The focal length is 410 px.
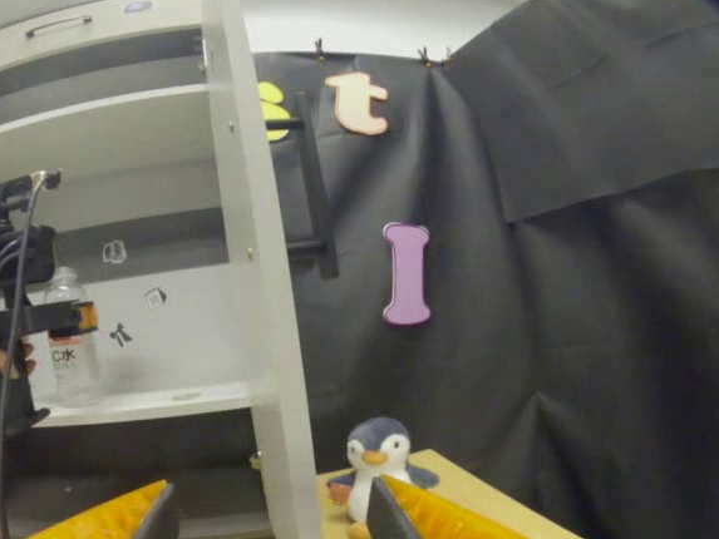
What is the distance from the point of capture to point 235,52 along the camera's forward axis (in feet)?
0.72

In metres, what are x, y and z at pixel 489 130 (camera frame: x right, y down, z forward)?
(0.422, -0.489, 1.145)

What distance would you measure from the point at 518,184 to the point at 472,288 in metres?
0.37

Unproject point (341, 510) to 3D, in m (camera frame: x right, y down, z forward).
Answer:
(-0.007, 0.504, 0.628)

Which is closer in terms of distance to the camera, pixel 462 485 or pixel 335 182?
pixel 462 485

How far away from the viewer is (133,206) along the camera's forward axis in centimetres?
66.1

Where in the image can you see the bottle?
[72,336]

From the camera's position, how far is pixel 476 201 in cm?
113.3

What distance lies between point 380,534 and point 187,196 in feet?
2.35

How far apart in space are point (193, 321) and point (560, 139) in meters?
1.02

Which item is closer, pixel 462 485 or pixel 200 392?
pixel 200 392

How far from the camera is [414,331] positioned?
1052 millimetres

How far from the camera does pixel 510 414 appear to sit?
1091 mm

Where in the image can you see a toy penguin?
(380,464)

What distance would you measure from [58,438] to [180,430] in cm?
26.7

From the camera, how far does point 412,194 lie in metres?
1.08

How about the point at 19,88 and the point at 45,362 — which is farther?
the point at 45,362

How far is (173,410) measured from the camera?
39.2 centimetres

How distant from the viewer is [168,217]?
68.2cm
